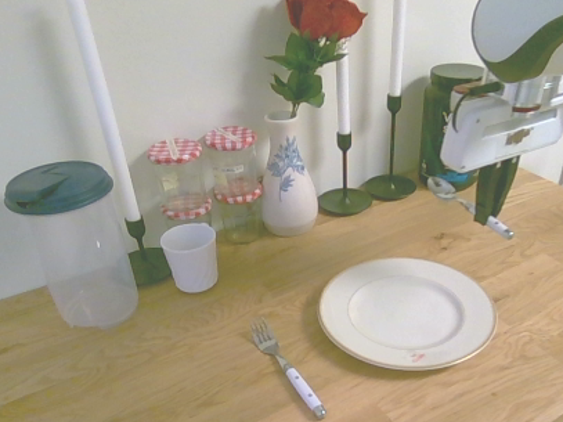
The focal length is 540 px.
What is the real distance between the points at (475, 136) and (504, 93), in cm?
5.9
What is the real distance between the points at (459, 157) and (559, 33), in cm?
20.3
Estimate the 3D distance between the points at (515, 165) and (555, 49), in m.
0.255
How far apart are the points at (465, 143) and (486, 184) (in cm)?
10.9
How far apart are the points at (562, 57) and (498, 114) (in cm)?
14.3
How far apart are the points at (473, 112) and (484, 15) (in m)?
0.131
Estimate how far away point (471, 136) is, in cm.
64.1
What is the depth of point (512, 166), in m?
0.731
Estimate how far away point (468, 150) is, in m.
0.651
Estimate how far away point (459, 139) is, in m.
0.645
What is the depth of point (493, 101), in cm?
65.2
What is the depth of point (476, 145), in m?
0.656
